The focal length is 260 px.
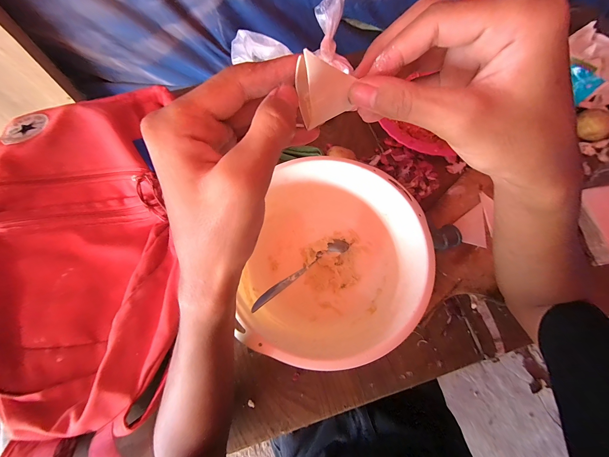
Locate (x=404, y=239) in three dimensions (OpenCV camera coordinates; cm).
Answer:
(12.9, 1.5, 33.3)

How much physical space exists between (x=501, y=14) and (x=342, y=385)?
14.83 inches

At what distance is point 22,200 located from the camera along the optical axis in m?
0.37

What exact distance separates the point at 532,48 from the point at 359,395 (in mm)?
371

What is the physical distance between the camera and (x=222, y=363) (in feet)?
0.67

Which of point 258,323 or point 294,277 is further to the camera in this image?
point 294,277

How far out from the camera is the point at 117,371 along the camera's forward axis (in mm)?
286

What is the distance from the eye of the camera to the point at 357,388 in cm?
33.6

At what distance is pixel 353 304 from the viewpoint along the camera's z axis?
367 millimetres

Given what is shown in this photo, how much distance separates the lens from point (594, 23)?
20.43 inches

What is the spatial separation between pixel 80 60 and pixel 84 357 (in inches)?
28.72

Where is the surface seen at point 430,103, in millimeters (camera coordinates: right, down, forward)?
(64, -64, 131)

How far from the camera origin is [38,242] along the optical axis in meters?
0.35

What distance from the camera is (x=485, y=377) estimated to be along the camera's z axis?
3.276 ft

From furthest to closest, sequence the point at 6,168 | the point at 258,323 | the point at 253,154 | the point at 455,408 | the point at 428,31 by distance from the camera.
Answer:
1. the point at 455,408
2. the point at 6,168
3. the point at 258,323
4. the point at 428,31
5. the point at 253,154

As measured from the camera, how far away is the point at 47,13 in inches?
21.26

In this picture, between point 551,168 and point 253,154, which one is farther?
point 551,168

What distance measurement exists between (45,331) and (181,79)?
0.67 metres

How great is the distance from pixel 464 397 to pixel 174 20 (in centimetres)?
149.5

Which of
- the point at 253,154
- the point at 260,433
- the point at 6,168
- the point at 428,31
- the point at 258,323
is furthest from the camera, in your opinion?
the point at 6,168

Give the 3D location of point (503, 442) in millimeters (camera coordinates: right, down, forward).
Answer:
(719, 773, 928)

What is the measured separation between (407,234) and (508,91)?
0.718 feet

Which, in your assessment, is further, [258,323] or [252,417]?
[252,417]
